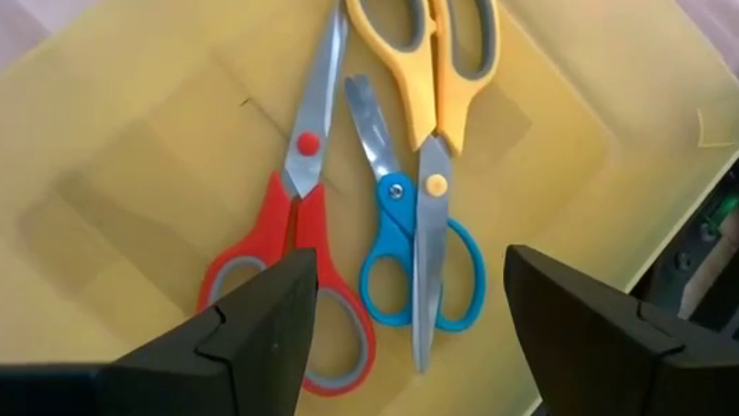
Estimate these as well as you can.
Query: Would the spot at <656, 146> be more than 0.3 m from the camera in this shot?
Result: No.
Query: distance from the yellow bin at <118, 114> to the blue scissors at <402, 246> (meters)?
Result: It's about 0.133 m.
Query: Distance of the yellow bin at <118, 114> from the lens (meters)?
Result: Approximately 0.189 m.
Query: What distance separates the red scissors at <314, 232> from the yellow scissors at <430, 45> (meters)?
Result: The distance is about 0.105 m.
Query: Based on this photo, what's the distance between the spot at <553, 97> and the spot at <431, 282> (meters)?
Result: They're about 0.114 m apart.
